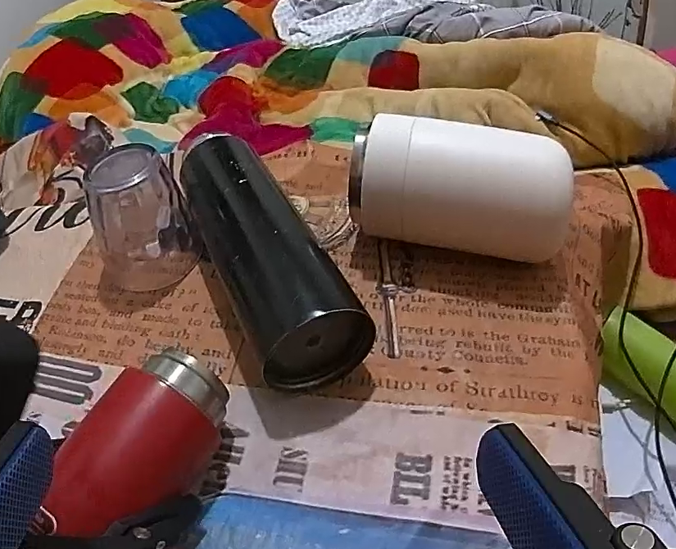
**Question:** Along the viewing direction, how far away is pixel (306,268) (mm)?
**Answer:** 259

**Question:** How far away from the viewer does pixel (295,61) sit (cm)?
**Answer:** 80.2

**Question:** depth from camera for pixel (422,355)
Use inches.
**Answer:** 11.4

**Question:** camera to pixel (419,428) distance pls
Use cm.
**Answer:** 25.9

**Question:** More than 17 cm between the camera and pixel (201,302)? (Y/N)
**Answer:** Y

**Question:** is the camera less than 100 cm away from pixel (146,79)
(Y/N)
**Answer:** Y

